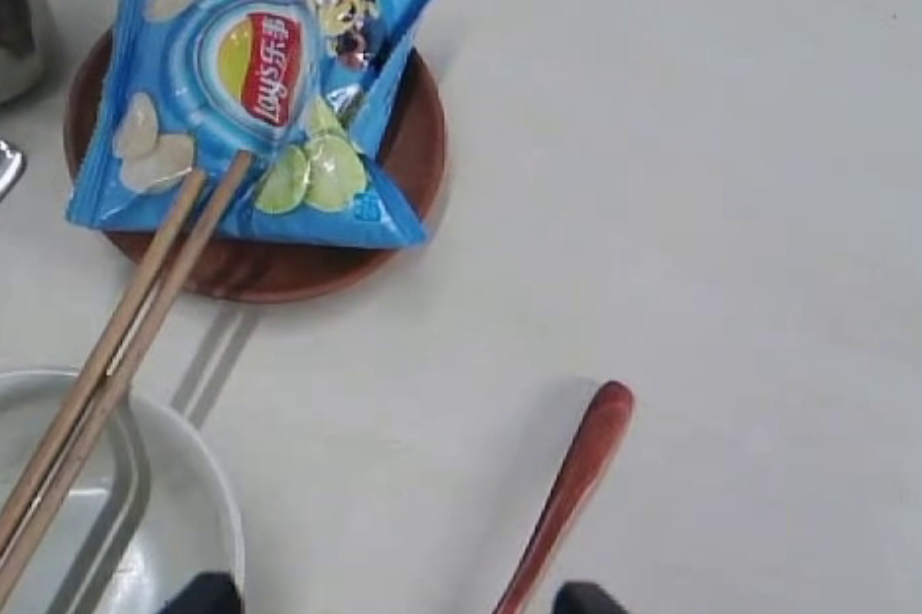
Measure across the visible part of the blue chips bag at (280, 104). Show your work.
True span ≈ 10.6 cm
Endpoints: (103, 92), (389, 112)
Span in the image = √((389 − 103)² + (112 − 92)²) = 287 px
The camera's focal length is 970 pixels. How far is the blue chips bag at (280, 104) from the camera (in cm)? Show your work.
Depth = focal length × true span / span in the image = 970 × 10.6 / 287 = 35.8 cm
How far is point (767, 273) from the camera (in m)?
0.398
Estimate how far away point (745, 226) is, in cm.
40.5
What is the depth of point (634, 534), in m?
0.361
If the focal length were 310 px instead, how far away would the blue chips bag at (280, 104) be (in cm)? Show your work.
Depth = focal length × true span / span in the image = 310 × 10.6 / 287 = 11.4 cm
